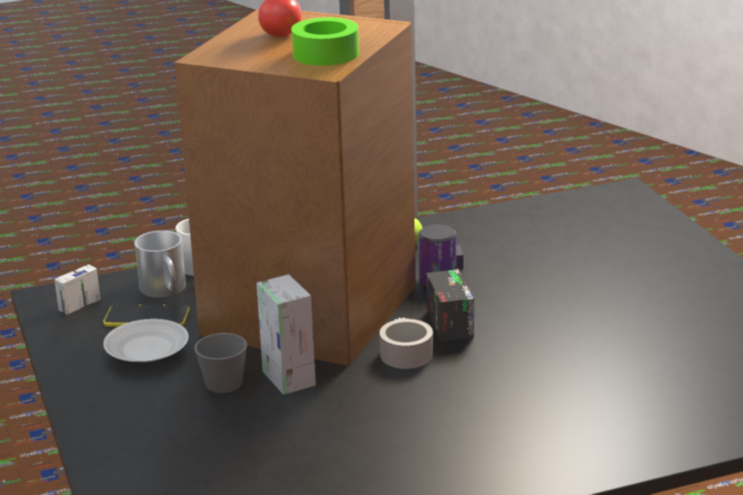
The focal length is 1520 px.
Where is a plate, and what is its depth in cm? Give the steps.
Location: (145, 340)
Edge pixels: (104, 341), (186, 341)
Size in the image = 186 − 104 = 82 px
Physical size ≈ 15.2 cm
Depth = focal length × physical size / size in the image = 1520 × 15.2 / 82 = 281.8 cm
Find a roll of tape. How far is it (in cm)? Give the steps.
Location: (406, 343)
Edge pixels: (380, 344), (432, 344)
Size in the image = 432 − 380 = 52 px
Physical size ≈ 9.3 cm
Depth = focal length × physical size / size in the image = 1520 × 9.3 / 52 = 271.8 cm
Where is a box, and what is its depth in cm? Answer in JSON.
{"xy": [450, 305], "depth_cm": 276.6}
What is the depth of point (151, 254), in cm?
294.1
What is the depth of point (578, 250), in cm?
311.2
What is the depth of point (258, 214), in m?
2.665
